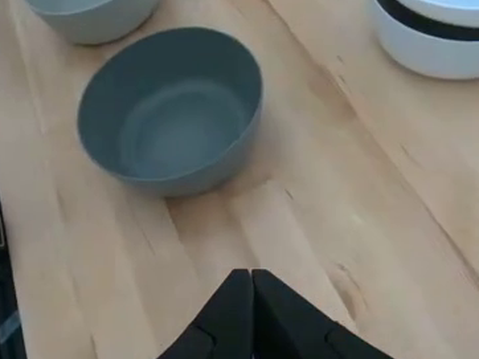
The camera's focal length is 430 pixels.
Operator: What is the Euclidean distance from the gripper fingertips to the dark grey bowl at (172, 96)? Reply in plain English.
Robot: Measured from the fingertips, the dark grey bowl at (172, 96) is 0.346 m away.
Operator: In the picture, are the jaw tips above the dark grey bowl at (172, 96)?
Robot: No.
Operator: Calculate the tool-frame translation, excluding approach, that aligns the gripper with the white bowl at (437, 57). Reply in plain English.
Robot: Aligning the claw with the white bowl at (437, 57) in the gripper's frame takes 0.165 m right and 0.051 m up.
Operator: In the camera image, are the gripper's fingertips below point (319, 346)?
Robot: No.
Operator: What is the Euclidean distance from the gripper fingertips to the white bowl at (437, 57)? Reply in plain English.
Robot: Measured from the fingertips, the white bowl at (437, 57) is 0.317 m away.
